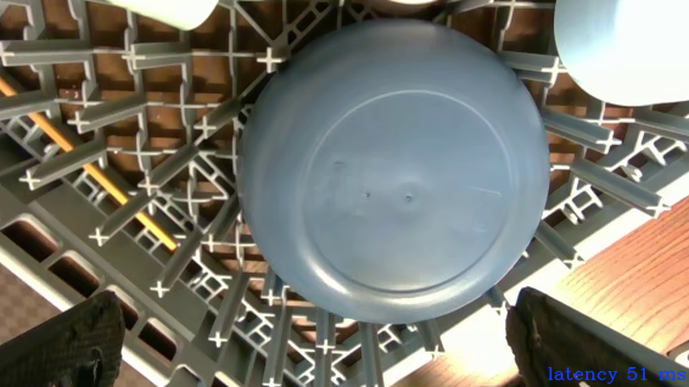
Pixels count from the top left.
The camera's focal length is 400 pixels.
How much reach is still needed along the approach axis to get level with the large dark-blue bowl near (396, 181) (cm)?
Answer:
12.5 cm.
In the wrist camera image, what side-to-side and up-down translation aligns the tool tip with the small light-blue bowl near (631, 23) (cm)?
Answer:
Right by 15.9 cm and up by 6.1 cm.
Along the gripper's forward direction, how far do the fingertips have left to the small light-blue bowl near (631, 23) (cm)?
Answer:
13.8 cm.
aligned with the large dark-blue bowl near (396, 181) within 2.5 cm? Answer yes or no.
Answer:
No.
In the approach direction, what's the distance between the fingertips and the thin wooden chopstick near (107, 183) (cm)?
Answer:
21.5 cm.
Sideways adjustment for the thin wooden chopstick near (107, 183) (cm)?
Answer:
Left by 16.4 cm.
